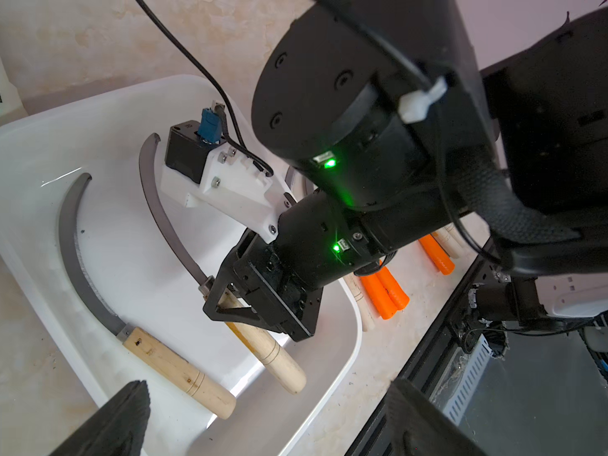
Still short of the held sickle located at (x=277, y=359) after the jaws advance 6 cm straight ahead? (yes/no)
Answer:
Yes
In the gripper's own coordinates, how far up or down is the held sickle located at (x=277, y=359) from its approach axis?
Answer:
11.9 cm down
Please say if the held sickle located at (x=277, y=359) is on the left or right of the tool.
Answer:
right
